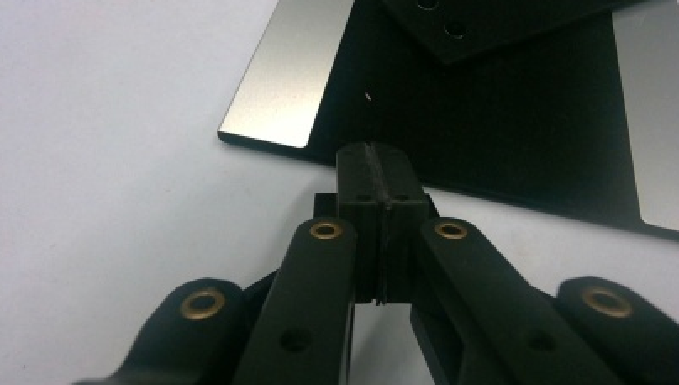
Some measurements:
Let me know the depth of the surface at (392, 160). About 3.8 inches.
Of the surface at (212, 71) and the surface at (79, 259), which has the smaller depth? The surface at (79, 259), by the look of it.
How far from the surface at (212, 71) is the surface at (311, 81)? It comes to 1.5 inches.
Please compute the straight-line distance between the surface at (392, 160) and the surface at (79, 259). The distance is about 3.6 inches.
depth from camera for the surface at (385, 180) I'd say 3.4 inches.
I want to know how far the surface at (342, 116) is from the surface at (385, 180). Approximately 1.8 inches.
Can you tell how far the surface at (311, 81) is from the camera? 5.2 inches.
